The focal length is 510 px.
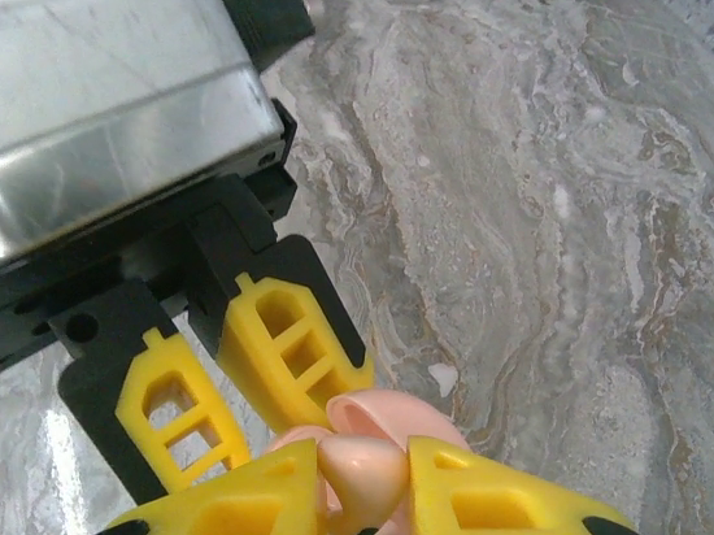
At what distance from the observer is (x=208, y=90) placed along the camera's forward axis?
0.061 metres

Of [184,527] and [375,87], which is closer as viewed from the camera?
[184,527]

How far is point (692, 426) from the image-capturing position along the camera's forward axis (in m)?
0.319

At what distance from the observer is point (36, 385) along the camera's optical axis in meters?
0.310

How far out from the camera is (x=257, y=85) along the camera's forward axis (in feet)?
0.215

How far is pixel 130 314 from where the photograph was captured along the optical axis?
4.25 inches

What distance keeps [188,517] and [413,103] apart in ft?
1.398

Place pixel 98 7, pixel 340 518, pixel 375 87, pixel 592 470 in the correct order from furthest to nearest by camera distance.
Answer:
1. pixel 375 87
2. pixel 592 470
3. pixel 340 518
4. pixel 98 7

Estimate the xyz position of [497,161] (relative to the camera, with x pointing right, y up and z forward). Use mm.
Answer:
(117, 87, 419)

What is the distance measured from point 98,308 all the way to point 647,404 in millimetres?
337

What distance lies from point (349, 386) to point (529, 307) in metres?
0.257

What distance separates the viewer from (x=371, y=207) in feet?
1.277

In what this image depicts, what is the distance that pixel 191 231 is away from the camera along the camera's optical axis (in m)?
0.115

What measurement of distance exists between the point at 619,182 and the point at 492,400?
0.223m

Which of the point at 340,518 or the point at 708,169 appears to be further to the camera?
the point at 708,169

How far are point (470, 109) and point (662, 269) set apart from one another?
0.204m

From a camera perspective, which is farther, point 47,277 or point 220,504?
point 47,277

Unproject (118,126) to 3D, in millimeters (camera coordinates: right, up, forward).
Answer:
(-27, 16, 57)

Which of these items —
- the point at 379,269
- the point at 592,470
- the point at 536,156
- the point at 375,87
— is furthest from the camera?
the point at 375,87

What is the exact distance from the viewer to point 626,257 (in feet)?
1.246

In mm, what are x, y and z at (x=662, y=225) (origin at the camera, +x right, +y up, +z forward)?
(242, 33, 397)

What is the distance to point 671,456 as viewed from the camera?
309mm

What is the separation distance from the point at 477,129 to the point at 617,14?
0.793 ft
